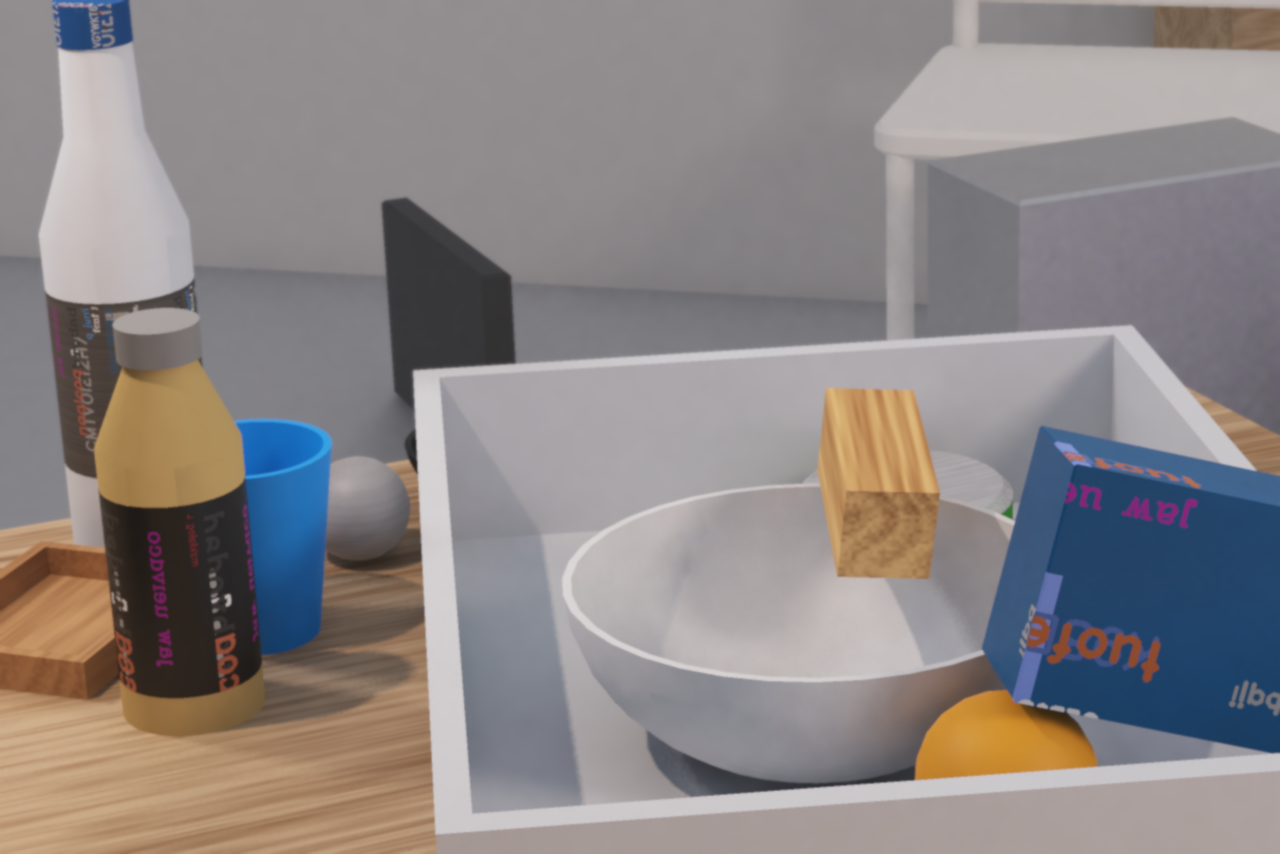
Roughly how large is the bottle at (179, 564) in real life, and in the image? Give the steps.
Actual span ≈ 15.3 cm
Edges: (155, 309), (195, 734)
Apparent span = √((195 - 155)² + (734 - 309)²) = 427 px
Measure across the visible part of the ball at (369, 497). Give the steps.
Actual span ≈ 4.1 cm
Edges: (366, 559), (372, 458)
Apparent span = √((372 - 366)² + (559 - 458)²) = 101 px
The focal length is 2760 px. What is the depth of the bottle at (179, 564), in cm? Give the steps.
Distance = focal length · actual span / apparent span = 2760 · 15.3 / 427 = 98.9 cm
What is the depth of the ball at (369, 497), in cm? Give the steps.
Distance = focal length · actual span / apparent span = 2760 · 4.1 / 101 = 112.0 cm
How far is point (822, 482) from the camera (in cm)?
101.2
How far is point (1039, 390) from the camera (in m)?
1.148
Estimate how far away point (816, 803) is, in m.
0.764
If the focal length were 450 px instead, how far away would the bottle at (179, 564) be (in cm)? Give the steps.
Distance = focal length · actual span / apparent span = 450 · 15.3 / 427 = 16.1 cm
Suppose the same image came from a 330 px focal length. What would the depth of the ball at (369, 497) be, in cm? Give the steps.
Distance = focal length · actual span / apparent span = 330 · 4.1 / 101 = 13.4 cm
